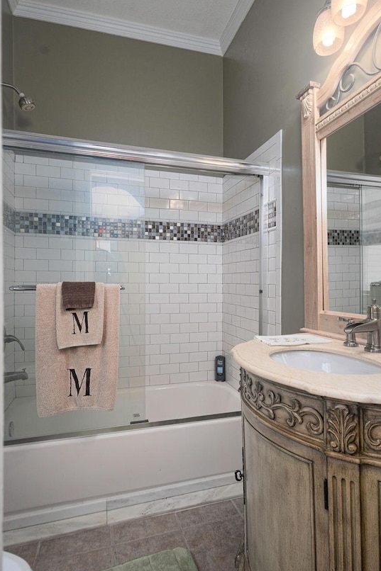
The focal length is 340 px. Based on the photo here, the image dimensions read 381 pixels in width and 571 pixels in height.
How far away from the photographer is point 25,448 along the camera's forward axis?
67.4 inches

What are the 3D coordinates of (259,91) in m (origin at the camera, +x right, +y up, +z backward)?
(0.46, 1.29, -2.14)

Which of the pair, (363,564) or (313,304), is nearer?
(363,564)

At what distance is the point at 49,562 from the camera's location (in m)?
1.48

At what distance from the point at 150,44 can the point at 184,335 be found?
2397 millimetres

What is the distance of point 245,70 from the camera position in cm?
236

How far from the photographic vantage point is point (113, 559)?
1.48m

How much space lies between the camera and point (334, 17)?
1279mm

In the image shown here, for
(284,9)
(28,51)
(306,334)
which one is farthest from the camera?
(28,51)

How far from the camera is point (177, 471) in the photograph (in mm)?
1884

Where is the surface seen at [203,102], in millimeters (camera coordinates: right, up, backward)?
(118, 1580, -2810)

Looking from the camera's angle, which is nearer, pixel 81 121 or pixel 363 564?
pixel 363 564

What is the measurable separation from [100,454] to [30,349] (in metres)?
0.65

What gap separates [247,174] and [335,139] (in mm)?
666

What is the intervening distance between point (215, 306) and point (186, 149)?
4.45 feet

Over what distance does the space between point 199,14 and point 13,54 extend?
139 cm

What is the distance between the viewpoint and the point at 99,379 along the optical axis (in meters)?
1.82

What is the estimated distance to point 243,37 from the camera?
2.37 meters

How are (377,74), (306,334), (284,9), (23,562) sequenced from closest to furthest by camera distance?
1. (23,562)
2. (377,74)
3. (306,334)
4. (284,9)

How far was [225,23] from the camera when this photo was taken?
2509 millimetres

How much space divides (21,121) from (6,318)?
1.50m

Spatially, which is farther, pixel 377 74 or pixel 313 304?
pixel 313 304

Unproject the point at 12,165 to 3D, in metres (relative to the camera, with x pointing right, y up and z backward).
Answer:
(-1.02, 0.70, -1.94)
